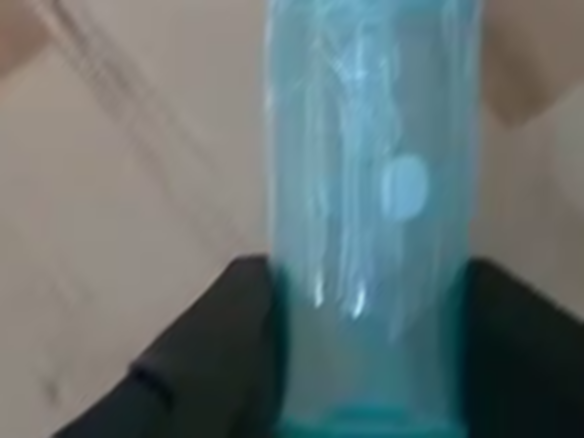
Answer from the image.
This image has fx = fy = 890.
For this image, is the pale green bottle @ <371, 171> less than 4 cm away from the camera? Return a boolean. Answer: false
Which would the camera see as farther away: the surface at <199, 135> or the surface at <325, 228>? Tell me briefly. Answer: The surface at <199, 135> is the farther one.
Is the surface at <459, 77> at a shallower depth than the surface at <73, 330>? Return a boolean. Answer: true
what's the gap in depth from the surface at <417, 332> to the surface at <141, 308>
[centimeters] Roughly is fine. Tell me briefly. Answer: 3 cm.
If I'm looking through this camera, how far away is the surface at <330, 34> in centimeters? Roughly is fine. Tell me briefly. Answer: It's roughly 10 cm from the lens.
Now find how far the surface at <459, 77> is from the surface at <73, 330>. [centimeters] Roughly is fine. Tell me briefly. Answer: About 7 cm apart.
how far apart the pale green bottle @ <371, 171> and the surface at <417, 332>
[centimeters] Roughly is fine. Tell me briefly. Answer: It comes to 2 cm.
